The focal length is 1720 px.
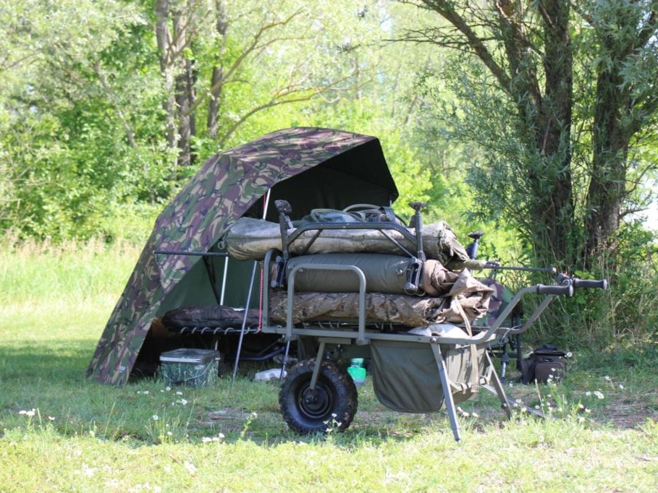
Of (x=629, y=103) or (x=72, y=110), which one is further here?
(x=72, y=110)

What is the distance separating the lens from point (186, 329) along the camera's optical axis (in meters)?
16.1

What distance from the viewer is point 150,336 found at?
56.1 feet

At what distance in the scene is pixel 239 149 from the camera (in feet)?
53.9

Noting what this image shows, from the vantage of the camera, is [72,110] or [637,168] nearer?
[637,168]

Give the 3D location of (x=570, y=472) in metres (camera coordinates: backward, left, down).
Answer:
(-8.53, -1.20, 1.12)

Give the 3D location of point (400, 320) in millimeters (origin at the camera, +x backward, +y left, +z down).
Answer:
(-9780, -407, 422)

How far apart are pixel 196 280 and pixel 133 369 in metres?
2.55

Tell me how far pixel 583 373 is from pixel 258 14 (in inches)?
1084

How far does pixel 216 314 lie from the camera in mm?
16081

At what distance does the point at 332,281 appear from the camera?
1015 cm

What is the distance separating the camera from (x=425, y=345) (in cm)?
979

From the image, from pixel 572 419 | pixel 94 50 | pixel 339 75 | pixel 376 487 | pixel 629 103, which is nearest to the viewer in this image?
pixel 376 487

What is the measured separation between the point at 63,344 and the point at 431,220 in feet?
91.3

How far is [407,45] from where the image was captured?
203ft

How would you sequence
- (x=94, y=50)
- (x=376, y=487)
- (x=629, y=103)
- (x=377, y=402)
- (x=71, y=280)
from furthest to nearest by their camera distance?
(x=94, y=50) > (x=71, y=280) > (x=629, y=103) > (x=377, y=402) > (x=376, y=487)

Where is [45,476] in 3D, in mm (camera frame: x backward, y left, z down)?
(-8675, 1430, 1162)

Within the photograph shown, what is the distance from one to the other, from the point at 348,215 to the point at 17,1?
26.2m

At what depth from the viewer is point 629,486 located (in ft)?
26.7

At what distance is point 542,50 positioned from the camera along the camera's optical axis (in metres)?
17.7

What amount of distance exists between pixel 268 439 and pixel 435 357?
1.31 meters

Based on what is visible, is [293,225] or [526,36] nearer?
[293,225]

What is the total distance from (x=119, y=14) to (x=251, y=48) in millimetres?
5610
